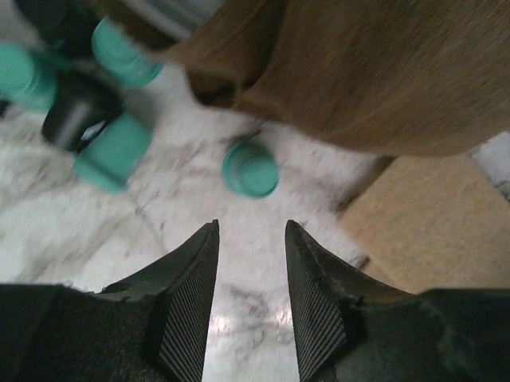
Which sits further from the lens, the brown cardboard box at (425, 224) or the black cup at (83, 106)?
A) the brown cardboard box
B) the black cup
A
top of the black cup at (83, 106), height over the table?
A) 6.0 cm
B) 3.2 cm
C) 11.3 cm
B
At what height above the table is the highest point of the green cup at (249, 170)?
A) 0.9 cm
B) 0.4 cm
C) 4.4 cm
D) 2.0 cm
C
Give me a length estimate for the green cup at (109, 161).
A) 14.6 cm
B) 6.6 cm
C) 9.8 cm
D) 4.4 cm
D
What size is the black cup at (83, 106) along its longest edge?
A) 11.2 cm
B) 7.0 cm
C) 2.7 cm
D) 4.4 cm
D
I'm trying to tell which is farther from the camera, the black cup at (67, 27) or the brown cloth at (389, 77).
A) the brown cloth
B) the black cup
B
